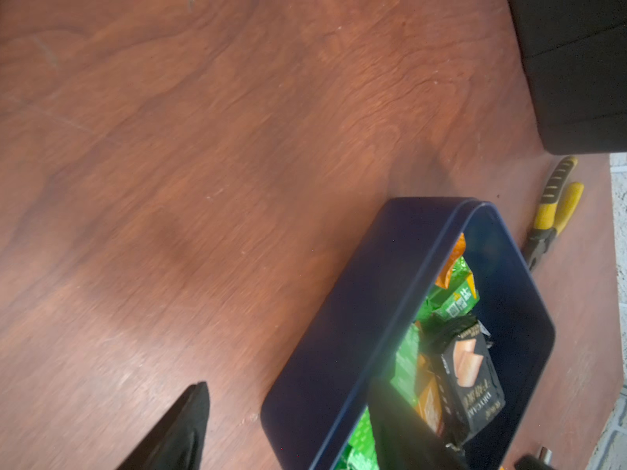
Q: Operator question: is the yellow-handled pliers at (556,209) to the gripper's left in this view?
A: Nope.
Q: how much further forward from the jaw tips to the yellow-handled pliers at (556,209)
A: 229 mm in the pointing direction.
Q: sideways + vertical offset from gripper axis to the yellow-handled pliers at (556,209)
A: The gripper should go 313 mm right and 22 mm down.
